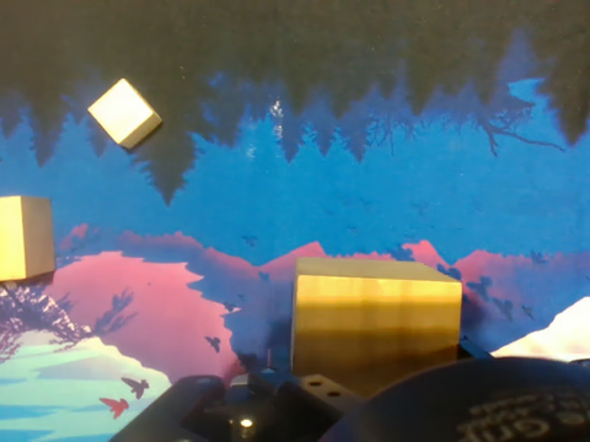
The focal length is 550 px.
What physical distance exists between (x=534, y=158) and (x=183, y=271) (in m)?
0.254

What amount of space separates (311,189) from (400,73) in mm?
101

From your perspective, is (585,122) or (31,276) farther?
(585,122)

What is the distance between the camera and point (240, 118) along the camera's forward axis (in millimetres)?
384

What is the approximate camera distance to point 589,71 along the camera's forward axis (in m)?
0.393

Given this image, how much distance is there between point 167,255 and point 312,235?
0.333 ft

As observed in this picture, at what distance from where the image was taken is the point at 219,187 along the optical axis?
383mm

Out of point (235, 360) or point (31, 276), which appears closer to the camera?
point (31, 276)

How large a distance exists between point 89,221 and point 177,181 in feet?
0.220

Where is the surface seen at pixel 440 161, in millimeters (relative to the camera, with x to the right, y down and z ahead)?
(101, -41, 389)

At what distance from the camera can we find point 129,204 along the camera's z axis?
380 millimetres

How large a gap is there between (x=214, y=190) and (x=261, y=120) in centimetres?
5.8

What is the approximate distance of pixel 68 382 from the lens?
1.245 feet

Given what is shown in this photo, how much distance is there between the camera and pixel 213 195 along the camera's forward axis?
1.257 feet

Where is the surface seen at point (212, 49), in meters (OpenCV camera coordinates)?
(-0.057, -0.118, 0.383)

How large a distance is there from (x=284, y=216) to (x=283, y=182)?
0.024m

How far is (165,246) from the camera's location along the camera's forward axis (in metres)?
0.381

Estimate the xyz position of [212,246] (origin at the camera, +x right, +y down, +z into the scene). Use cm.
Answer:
(-5.8, 1.7, 38.3)

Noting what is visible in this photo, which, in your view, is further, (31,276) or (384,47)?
(384,47)

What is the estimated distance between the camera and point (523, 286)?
392mm

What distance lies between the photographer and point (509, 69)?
391 mm
